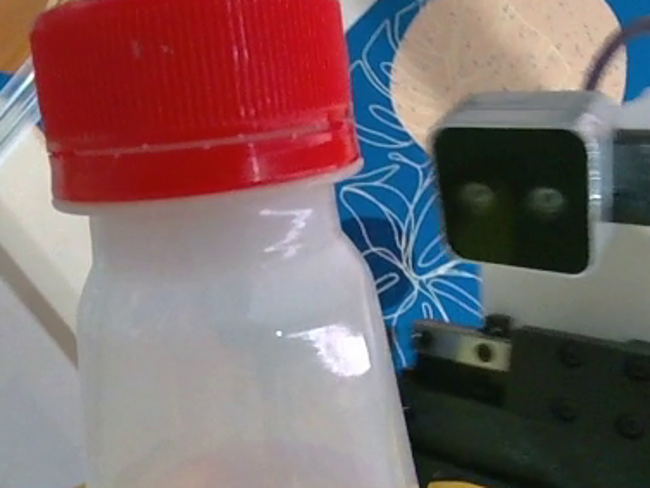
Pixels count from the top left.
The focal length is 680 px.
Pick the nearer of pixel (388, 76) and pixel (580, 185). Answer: Pixel (580, 185).
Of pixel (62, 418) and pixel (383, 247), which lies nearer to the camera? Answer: Pixel (62, 418).
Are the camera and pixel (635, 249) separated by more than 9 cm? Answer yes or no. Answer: Yes.
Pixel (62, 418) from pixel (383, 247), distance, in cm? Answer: 38.3 cm.
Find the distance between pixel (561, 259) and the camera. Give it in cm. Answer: 17.7 cm.
